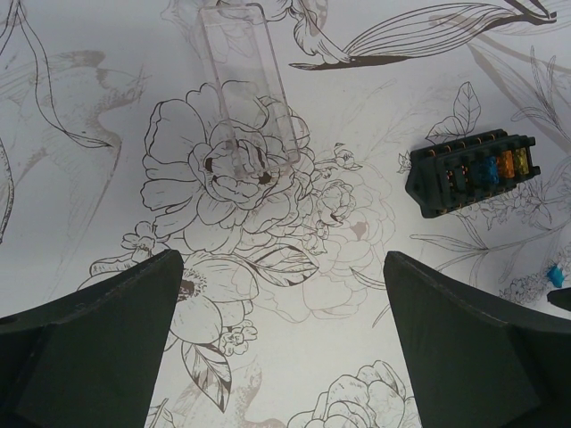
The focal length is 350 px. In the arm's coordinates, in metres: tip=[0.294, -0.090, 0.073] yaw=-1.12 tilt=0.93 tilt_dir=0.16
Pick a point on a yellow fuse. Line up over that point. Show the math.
Yellow fuse: at (520, 155)
Going straight down, the gripper lands at: (234, 244)
Offset right in the picture ≈ 0.204 m
Offset up in the picture ≈ 0.061 m
Picture right, in the arm's axes = (cos(yaw), sin(yaw)) = (cos(-1.12), sin(-1.12)) = (0.436, -0.900)
Picture up, in the arm's axes = (-sin(yaw), cos(yaw)) = (0.900, 0.436)
Move = offset right · picture right + offset up · picture up = 0.204 · (0.436, -0.900) + 0.061 · (0.900, 0.436) = (0.144, -0.157) m
Goal = tip + move = (0.294, -0.090) + (0.144, -0.157) = (0.438, -0.247) m
Length of the move = √(0.144² + (-0.157)²) = 0.213 m
Already lined up (within 0.02 m)? 0.213 ≥ 0.02, so no
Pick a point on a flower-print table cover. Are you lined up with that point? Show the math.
Flower-print table cover: at (284, 339)
Going straight down, the gripper lands at: (234, 244)
Offset right in the picture ≈ 0.032 m
Offset up in the picture ≈ -0.063 m
Picture right, in the arm's axes = (cos(yaw), sin(yaw)) = (cos(-1.12), sin(-1.12)) = (0.436, -0.900)
Picture up, in the arm's axes = (-sin(yaw), cos(yaw)) = (0.900, 0.436)
Move = offset right · picture right + offset up · picture up = 0.032 · (0.436, -0.900) + (-0.063) · (0.900, 0.436) = (-0.043, -0.056) m
Goal = tip + move = (0.294, -0.090) + (-0.043, -0.056) = (0.251, -0.146) m
Length of the move = √((-0.043)² + (-0.056)²) = 0.071 m
Lined up (within 0.02 m)? 0.071 ≥ 0.02, so no
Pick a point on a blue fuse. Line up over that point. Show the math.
Blue fuse: at (556, 276)
Going straight down, the gripper lands at: (234, 244)
Offset right in the picture ≈ 0.302 m
Offset up in the picture ≈ -0.040 m
Picture right, in the arm's axes = (cos(yaw), sin(yaw)) = (cos(-1.12), sin(-1.12)) = (0.436, -0.900)
Picture up, in the arm's axes = (-sin(yaw), cos(yaw)) = (0.900, 0.436)
Move = offset right · picture right + offset up · picture up = 0.302 · (0.436, -0.900) + (-0.040) · (0.900, 0.436) = (0.096, -0.289) m
Goal = tip + move = (0.294, -0.090) + (0.096, -0.289) = (0.390, -0.379) m
Length of the move = √(0.096² + (-0.289)²) = 0.305 m
Already lined up (within 0.02 m)? 0.305 ≥ 0.02, so no
